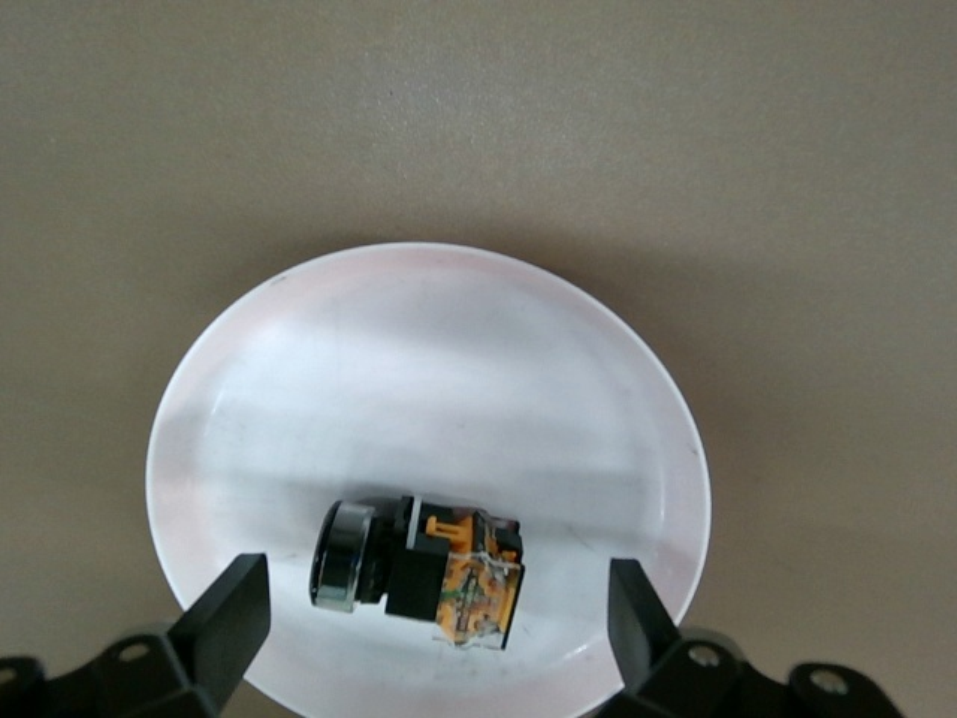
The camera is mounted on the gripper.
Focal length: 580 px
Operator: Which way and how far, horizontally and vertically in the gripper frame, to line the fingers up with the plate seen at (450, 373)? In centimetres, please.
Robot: 0.1 to the right and 5.2 up
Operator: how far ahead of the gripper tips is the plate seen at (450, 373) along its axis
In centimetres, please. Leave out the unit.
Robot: 3.5
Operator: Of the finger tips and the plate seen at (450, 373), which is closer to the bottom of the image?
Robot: the finger tips
